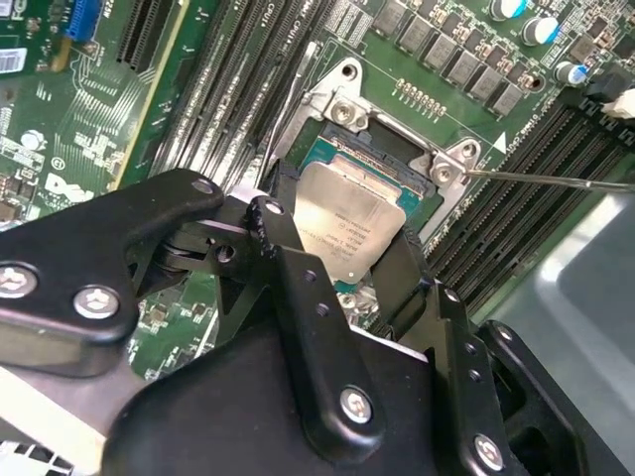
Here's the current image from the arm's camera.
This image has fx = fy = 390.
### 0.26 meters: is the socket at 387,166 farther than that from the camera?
No

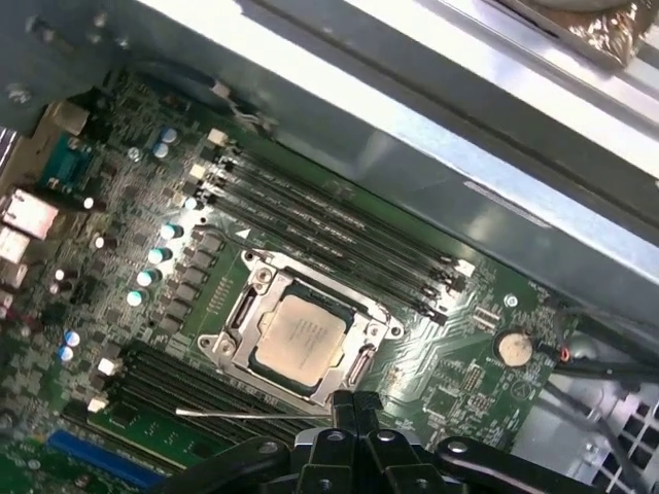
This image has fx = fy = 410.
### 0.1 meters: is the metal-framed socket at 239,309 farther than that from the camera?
Yes

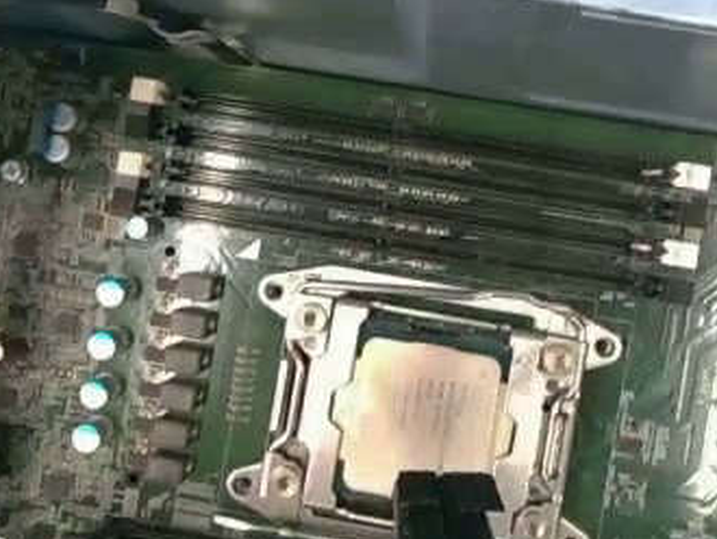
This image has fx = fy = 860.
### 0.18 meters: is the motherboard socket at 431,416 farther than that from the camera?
Yes

